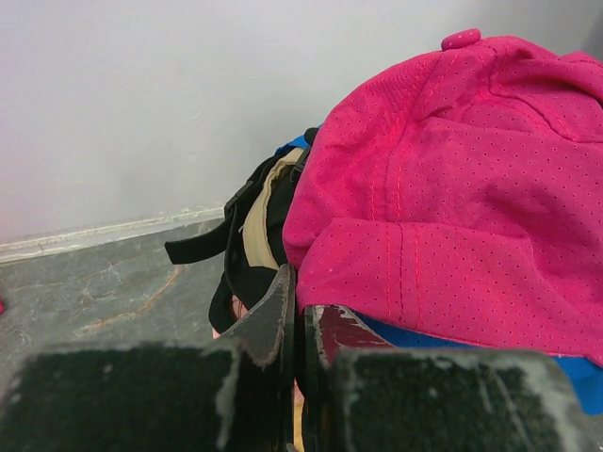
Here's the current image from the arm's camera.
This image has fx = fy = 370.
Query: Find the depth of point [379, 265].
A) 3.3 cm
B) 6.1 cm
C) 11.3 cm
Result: C)
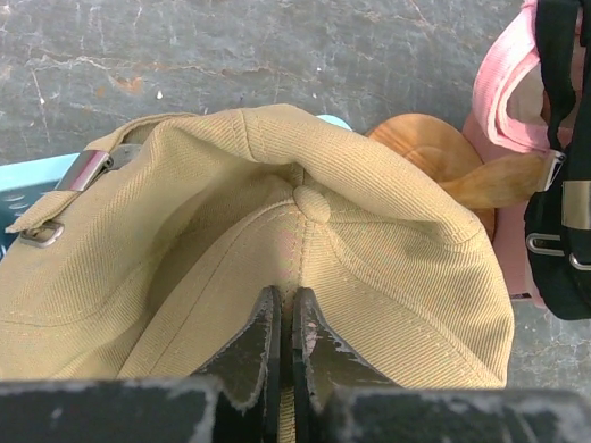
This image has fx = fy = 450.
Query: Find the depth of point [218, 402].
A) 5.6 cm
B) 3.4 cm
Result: B)
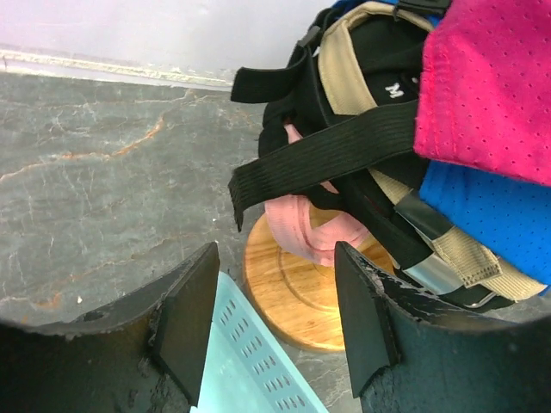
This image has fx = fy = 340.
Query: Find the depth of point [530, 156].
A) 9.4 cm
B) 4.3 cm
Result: A)
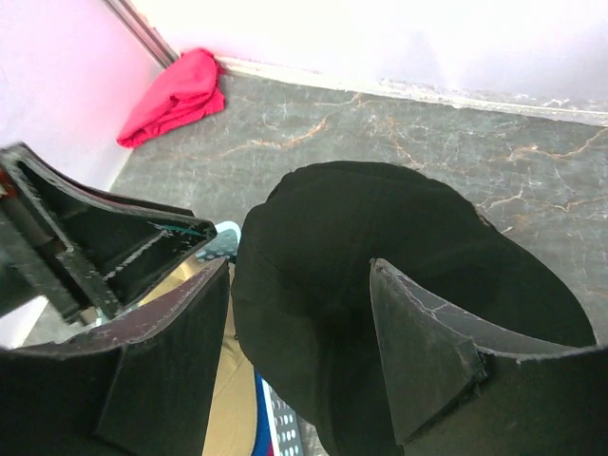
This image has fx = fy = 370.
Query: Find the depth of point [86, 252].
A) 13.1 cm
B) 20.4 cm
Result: B)
